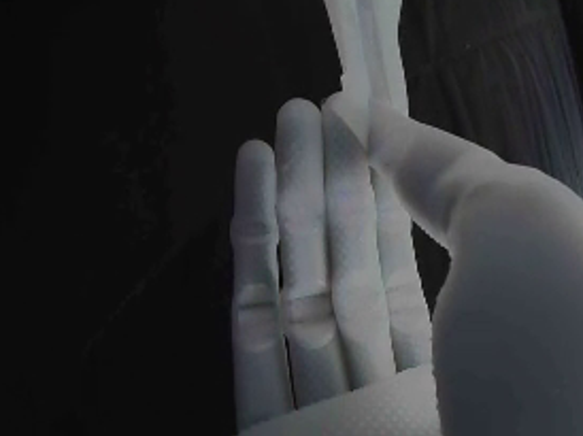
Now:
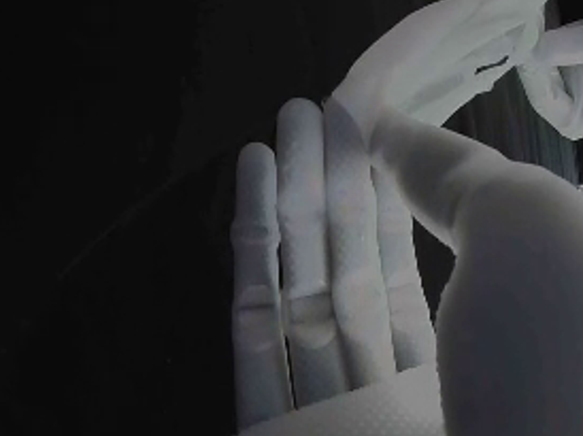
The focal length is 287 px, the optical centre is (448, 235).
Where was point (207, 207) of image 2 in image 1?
[209, 261]
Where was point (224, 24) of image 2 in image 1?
[203, 87]
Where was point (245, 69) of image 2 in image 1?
[229, 125]
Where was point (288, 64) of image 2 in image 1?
[269, 111]
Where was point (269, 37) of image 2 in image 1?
[248, 89]
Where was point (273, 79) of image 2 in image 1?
[257, 129]
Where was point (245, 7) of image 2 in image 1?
[221, 65]
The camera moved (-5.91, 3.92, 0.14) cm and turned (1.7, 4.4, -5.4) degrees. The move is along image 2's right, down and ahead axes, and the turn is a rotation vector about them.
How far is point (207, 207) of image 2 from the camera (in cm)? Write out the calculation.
Match in image 1: (209, 261)
Lens distortion: too large to triangulate
Depth ≈ 32.5 cm
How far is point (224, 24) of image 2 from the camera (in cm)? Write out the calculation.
Match in image 1: (203, 87)
Lens distortion: too large to triangulate
Depth ≈ 31.1 cm
